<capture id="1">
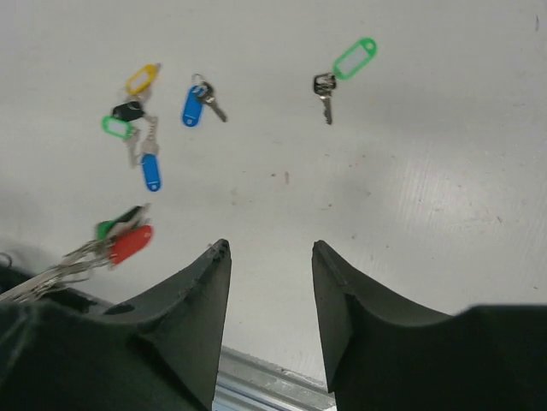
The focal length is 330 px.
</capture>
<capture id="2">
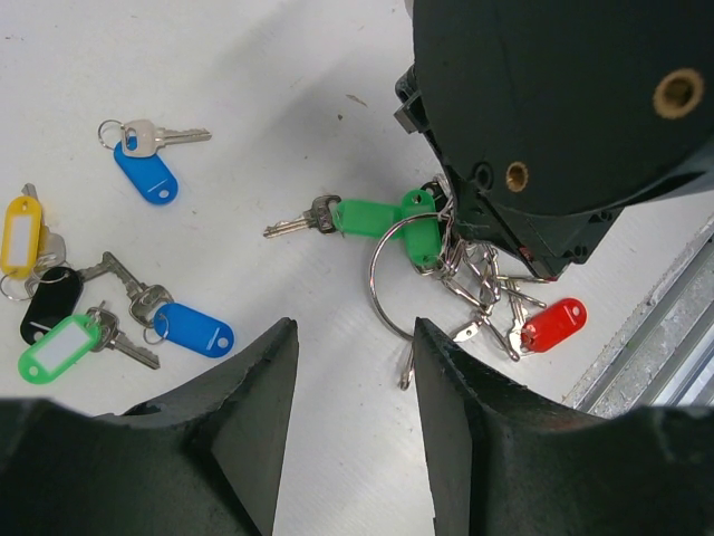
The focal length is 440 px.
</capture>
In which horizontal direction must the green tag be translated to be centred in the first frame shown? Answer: left
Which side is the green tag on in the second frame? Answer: left
